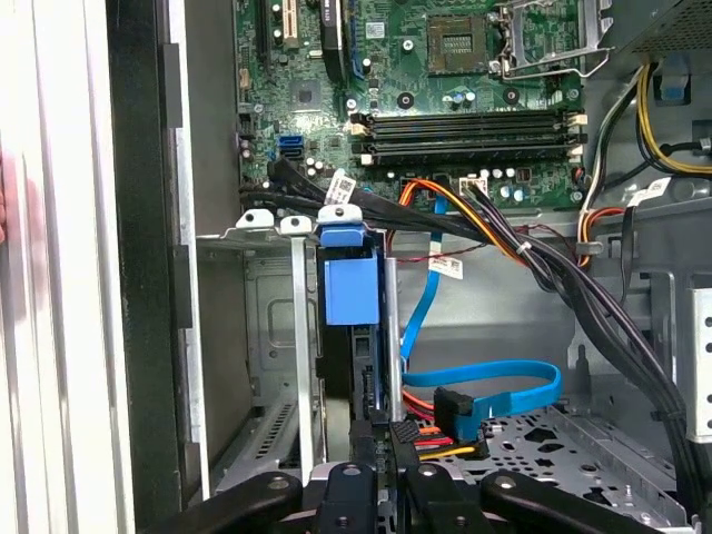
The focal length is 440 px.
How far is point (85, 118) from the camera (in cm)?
34.0
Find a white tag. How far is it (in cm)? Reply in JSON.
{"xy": [446, 266], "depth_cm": 27.3}
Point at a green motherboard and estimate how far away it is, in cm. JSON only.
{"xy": [421, 56], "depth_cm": 31.4}
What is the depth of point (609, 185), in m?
0.318
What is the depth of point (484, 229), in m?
0.261
